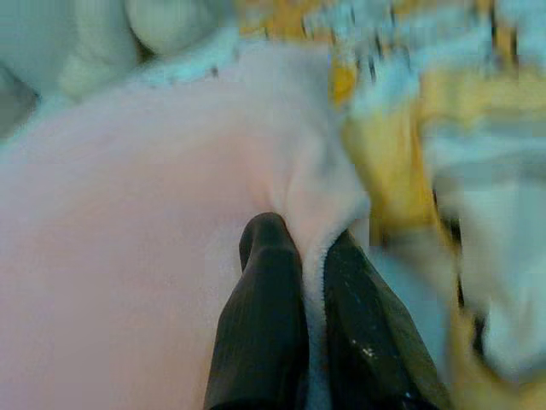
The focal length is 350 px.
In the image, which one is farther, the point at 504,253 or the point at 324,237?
the point at 504,253

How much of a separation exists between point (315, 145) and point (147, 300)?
7.1 centimetres

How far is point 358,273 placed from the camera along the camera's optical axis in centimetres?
6.7

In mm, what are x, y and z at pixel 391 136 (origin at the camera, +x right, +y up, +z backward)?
(87, 50, -256)

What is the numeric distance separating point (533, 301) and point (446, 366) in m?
0.053

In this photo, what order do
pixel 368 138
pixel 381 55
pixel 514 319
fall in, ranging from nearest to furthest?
pixel 514 319, pixel 368 138, pixel 381 55

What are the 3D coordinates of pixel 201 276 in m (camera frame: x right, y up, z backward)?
(-0.021, -0.021, -0.103)

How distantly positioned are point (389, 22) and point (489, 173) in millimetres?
416

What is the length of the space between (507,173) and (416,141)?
6.2 cm

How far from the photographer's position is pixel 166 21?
86.7 centimetres

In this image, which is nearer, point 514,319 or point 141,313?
point 141,313

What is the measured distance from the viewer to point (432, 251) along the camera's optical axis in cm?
21.0

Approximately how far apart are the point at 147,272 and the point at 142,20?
0.959 metres

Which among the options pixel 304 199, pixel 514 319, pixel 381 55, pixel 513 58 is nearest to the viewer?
pixel 304 199

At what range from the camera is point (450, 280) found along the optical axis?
0.198 metres

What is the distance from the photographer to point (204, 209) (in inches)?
4.63

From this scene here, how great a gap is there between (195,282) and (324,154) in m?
0.055

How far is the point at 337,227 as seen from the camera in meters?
0.078

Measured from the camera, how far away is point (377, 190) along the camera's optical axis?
24.2 cm

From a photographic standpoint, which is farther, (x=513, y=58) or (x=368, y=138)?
(x=513, y=58)

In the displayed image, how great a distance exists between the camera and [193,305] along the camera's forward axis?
97 millimetres

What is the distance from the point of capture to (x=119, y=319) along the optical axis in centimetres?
10.2

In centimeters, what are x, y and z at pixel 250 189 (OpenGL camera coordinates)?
(-0.7, 0.5, -11.3)
